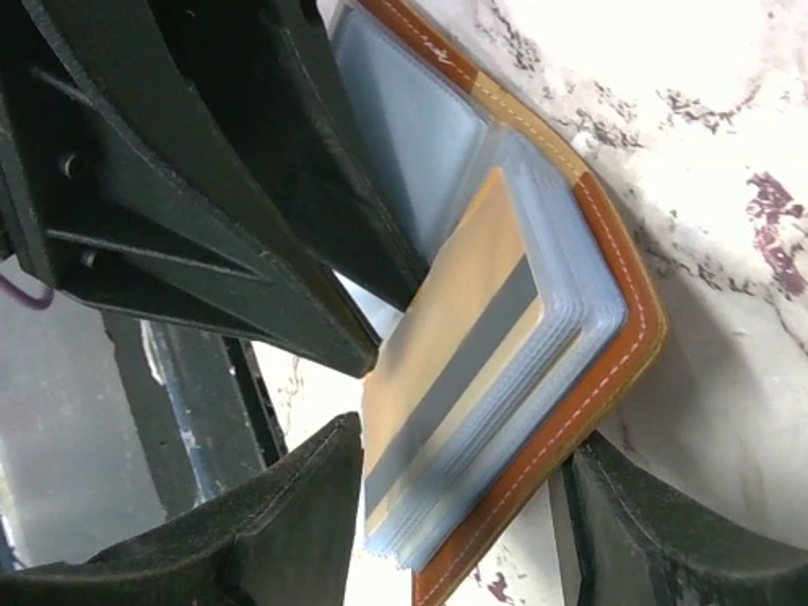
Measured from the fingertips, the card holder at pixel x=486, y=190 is 5.8 centimetres away.
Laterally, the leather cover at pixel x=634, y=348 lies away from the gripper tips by 3.2 centimetres to the right.
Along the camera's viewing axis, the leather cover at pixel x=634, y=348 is 11.0 centimetres out.
